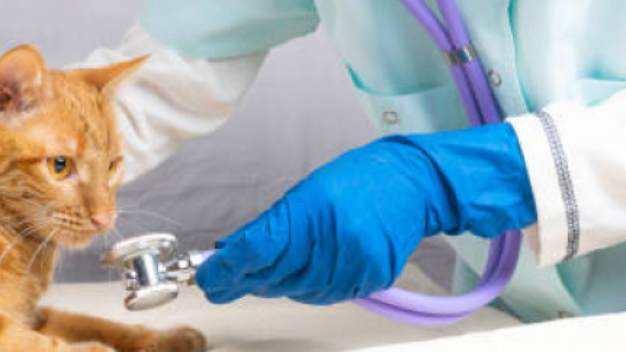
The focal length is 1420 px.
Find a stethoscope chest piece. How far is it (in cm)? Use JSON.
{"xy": [151, 268], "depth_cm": 80.5}
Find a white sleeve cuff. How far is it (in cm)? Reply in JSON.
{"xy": [548, 189], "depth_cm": 82.1}
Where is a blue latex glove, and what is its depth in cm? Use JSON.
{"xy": [374, 217], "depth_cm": 81.4}
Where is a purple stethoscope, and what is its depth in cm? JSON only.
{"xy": [452, 35], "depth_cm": 87.7}
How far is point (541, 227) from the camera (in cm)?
82.7
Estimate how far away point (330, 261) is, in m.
0.825
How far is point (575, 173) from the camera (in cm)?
82.2
